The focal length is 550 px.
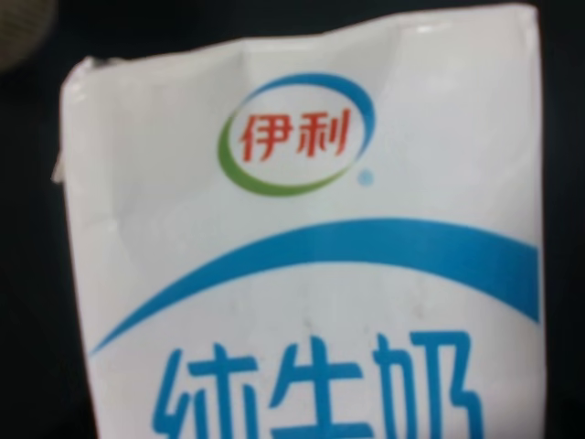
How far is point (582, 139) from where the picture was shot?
0.24 metres

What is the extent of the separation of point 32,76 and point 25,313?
0.10 meters

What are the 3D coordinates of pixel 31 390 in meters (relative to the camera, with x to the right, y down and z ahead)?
(-0.113, 0.073, 0.242)

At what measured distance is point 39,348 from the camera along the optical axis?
239 millimetres

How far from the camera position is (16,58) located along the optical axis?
0.22 m

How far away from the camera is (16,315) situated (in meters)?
0.24

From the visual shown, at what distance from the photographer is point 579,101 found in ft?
0.79

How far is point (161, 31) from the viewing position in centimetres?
22.0

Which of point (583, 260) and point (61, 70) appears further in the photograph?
point (583, 260)

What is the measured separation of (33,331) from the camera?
238 millimetres

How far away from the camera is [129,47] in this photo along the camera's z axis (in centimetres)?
22.1

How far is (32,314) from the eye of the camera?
0.778ft

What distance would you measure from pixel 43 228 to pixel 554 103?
0.22m

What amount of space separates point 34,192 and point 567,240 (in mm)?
231

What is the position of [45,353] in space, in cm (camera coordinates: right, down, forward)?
(-10.6, 5.6, 24.0)

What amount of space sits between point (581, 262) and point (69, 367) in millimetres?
231

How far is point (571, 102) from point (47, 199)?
22.7 centimetres

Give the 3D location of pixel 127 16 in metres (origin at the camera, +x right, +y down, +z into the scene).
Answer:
(-0.065, -0.083, 0.222)

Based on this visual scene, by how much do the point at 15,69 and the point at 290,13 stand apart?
112 mm

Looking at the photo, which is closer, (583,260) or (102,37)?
(102,37)
